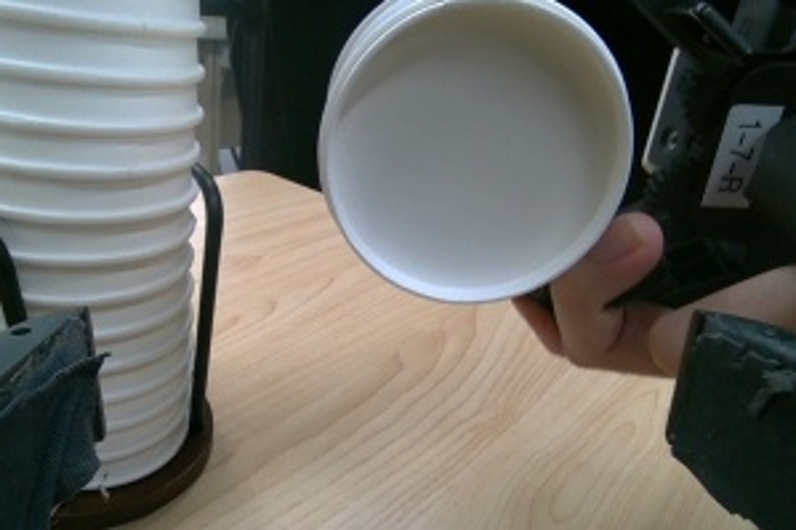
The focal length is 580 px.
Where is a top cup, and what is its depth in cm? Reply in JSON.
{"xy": [475, 150], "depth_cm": 11.0}
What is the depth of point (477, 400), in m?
0.332
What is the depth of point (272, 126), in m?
1.582
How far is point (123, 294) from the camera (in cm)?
19.6
